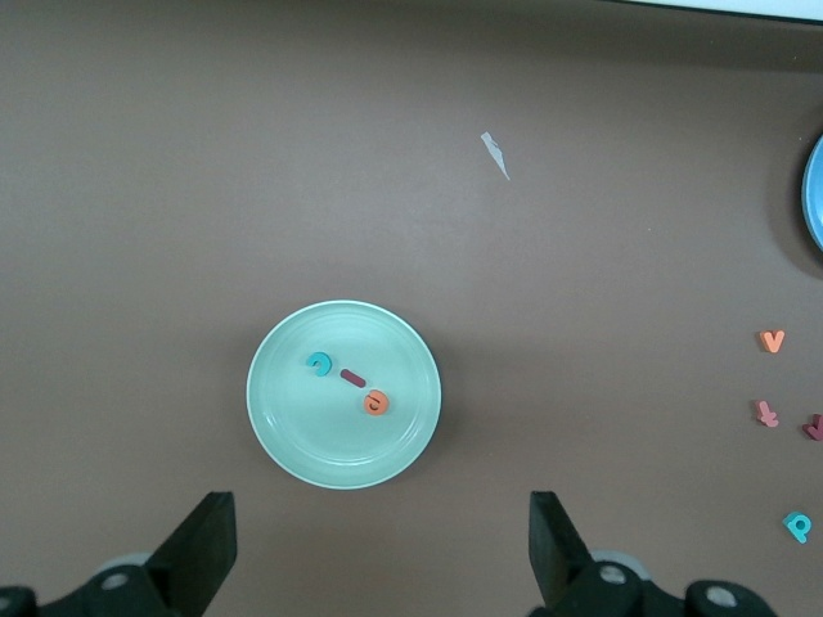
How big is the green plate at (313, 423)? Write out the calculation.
Actual size: about 19.6 cm
Opposite edges: (247, 395), (440, 395)
Apparent size = 440 - 247 = 193 px
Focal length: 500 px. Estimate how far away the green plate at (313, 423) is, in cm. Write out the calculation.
Distance from the camera = focal length * actual size / apparent size = 500 * 19.6 / 193 = 50.8 cm
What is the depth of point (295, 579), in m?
0.55
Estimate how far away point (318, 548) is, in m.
0.55
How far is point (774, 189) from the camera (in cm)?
52.7
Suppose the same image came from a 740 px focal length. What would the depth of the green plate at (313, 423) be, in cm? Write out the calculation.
Distance from the camera = focal length * actual size / apparent size = 740 * 19.6 / 193 = 75.2 cm
